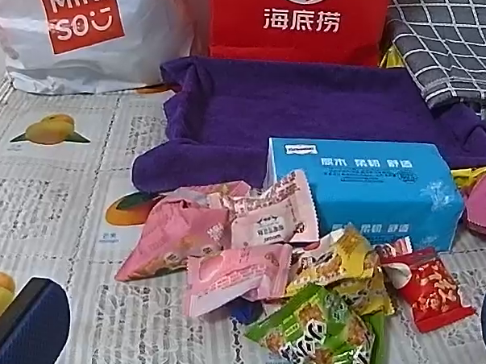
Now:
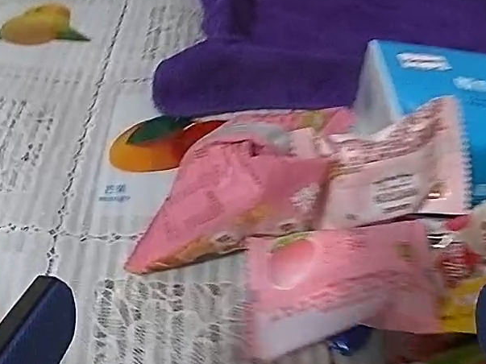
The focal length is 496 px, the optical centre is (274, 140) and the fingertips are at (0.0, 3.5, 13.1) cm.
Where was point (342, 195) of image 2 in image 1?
[239, 230]
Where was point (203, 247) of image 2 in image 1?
[160, 263]
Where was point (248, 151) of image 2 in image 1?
[182, 206]
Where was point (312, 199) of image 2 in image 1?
[219, 232]
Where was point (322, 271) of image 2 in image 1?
[224, 270]
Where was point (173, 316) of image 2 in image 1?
[143, 304]
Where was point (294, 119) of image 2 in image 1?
[211, 188]
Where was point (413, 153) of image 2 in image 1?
[277, 204]
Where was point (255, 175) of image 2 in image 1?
[186, 219]
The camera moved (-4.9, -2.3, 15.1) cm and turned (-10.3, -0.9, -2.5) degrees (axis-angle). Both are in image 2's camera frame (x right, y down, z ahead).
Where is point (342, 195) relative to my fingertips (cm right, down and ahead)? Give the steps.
In image 1: (239, 230)
Lens distortion: small
Corrected for the turn = (239, 230) rotated by (10.3, 0.9, 2.5) degrees = (245, 138)
Shift in x = 245 − 342 = -97 px
Pixels from centre = 245 − 274 = -29 px
Depth = (focal length × move right − pixels from centre × move ahead) ÷ shift = (496 × (-4.9) − (-29) × 15.1) ÷ (-97) = (-2430.4 − (-437.9)) ÷ (-97) = -1992.5 ÷ (-97) = 20.5 cm
Right of the camera = (x − centre x) × depth ÷ focal length = (342 − 274) × 20.5 ÷ 496 = 2.8 cm
Down from the camera = (y − centre y) × depth ÷ focal length = (195 − 140) × 20.5 ÷ 496 = 2.3 cm
Offset = (right, down, depth) − fingertips = (2.8, 2.3, 20.5) − (0.0, 3.5, 13.1) = (2.8, -1.2, 7.4) cm
Would closing now pinch that exact spot? no
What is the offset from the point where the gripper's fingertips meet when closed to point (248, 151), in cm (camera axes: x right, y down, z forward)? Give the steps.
In image 1: (182, 206)
Lens distortion: small
Corrected for the turn = (182, 206) rotated by (10.3, 0.9, 2.5) degrees = (190, 113)
Shift in x = 190 − 248 = -58 px
Pixels from centre = 190 − 274 = -84 px
Depth = (focal length × move right − pixels from centre × move ahead) ÷ shift = (496 × (-4.9) − (-84) × 15.1) ÷ (-58) = (-2430.4 − (-1268.4)) ÷ (-58) = -1162 ÷ (-58) = 20.0 cm
Right of the camera = (x − centre x) × depth ÷ focal length = (248 − 274) × 20.0 ÷ 496 = -1.0 cm
Down from the camera = (y − centre y) × depth ÷ focal length = (151 − 140) × 20.0 ÷ 496 = 0.4 cm
Offset = (right, down, depth) − fingertips = (-1.0, 0.4, 20.0) − (0.0, 3.5, 13.1) = (-1.0, -3.1, 6.9) cm
Would closing now pinch that exact spot? no
